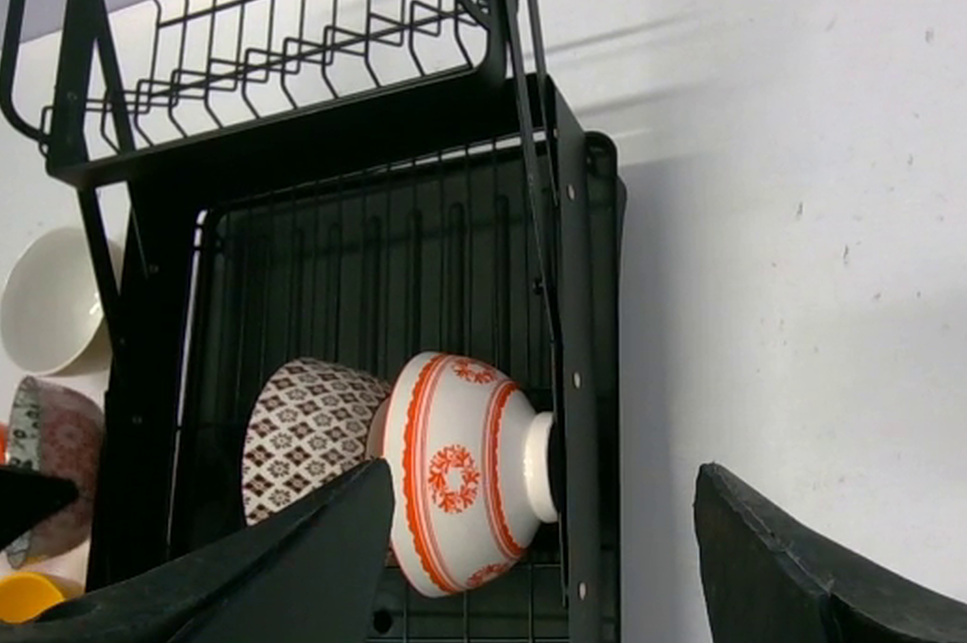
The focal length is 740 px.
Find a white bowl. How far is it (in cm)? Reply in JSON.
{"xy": [53, 322], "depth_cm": 56.0}
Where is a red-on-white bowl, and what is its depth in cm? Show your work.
Pixel: (464, 434)
Edges: (464, 358), (473, 587)
Apparent size = sqrt((473 - 464)^2 + (587 - 358)^2) = 229 px
Real size: about 10.1 cm
Distance from the camera = focal length * real size / apparent size = 740 * 10.1 / 229 = 32.6 cm
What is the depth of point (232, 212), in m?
0.505
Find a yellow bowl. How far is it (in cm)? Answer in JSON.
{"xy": [19, 597], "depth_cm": 50.0}
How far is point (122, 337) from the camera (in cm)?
42.8
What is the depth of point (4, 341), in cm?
53.5
